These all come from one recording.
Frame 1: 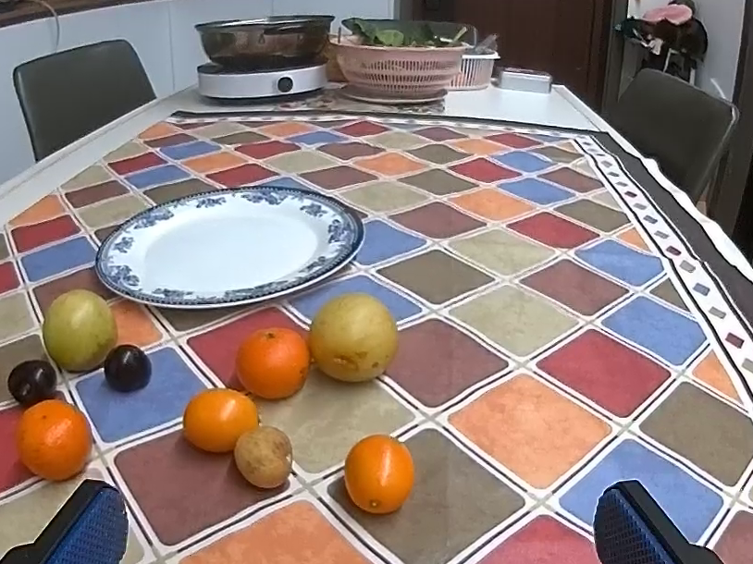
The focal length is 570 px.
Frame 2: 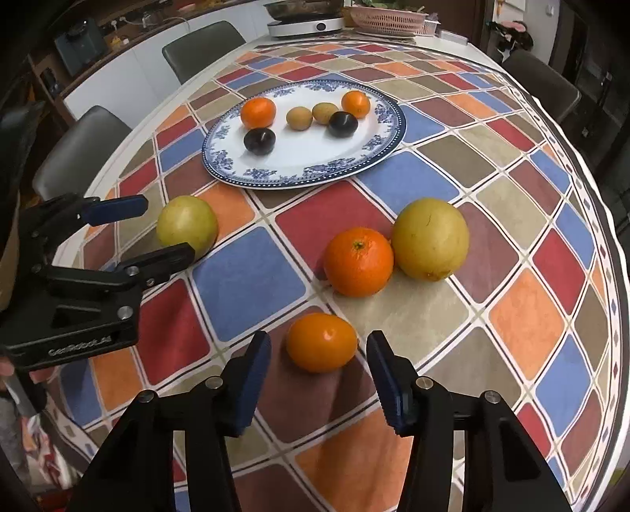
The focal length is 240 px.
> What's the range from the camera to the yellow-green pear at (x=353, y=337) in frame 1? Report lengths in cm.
approximately 29.4 cm
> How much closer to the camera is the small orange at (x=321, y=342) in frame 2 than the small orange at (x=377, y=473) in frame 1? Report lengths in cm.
11.8 cm
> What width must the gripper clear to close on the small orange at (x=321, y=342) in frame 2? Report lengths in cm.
approximately 3.5 cm
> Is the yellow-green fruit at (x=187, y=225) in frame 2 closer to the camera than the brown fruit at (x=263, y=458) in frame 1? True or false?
true
